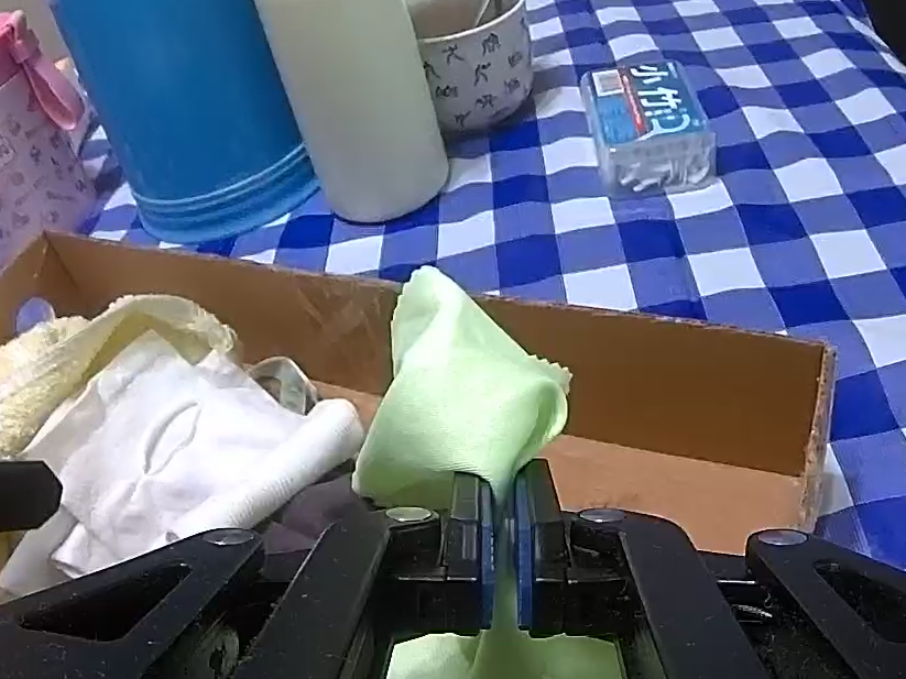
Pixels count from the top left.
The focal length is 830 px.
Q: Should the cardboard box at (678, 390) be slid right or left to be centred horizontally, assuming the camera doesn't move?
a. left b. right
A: a.
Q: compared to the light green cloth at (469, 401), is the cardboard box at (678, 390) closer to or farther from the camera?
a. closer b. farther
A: b.
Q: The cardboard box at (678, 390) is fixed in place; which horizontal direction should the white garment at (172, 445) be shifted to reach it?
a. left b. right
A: b.
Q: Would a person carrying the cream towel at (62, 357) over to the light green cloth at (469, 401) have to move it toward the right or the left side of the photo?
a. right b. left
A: a.
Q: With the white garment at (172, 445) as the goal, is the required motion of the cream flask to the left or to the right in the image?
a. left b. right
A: a.
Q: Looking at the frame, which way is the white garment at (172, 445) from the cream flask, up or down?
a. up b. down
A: b.
